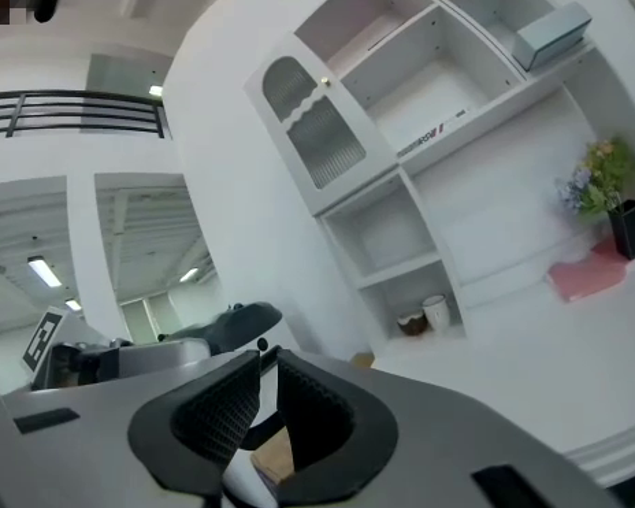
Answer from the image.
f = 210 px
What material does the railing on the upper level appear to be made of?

Black metal

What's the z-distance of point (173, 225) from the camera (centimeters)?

Close to 261.1 cm.

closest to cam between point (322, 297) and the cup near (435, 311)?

Should be the cup near (435, 311).

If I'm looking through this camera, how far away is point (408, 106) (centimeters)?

Looks like 66.3 cm.

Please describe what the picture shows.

The picture shows a tilted view of a gripper with black fingers in front of a white shelving unit holding a few items, including a white cup and flowers in a dark vase.

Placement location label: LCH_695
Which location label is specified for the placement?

LCH_695

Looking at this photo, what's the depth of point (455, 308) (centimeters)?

Depth: 69.7 cm.

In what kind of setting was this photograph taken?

It was taken in a bright indoor space with white walls and a high ceiling.

